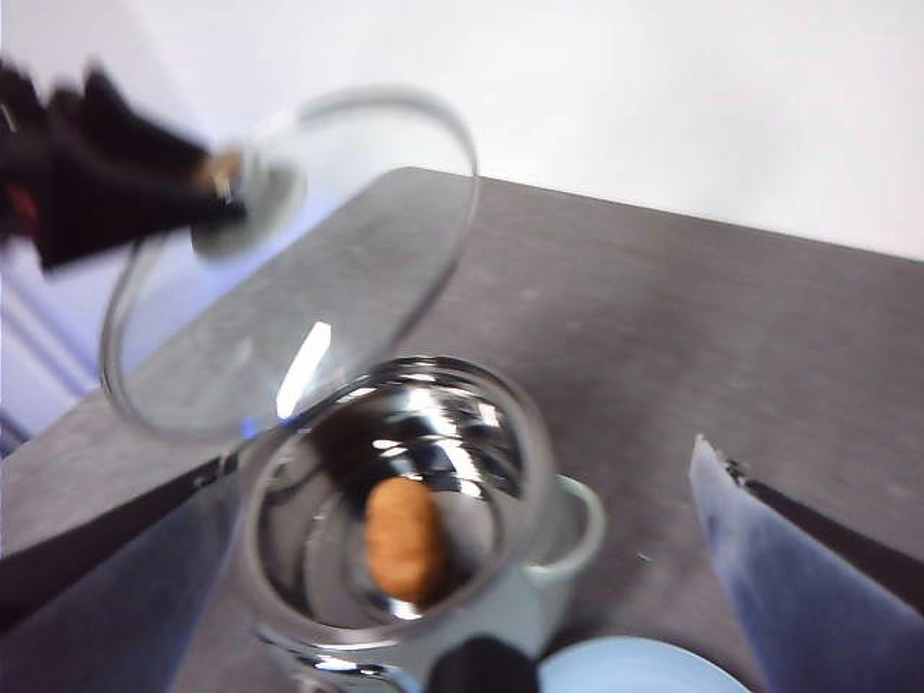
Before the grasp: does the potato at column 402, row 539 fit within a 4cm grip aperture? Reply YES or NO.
NO

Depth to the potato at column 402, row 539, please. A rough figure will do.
Approximately 46cm.

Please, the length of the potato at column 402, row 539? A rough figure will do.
Looks like 9cm.

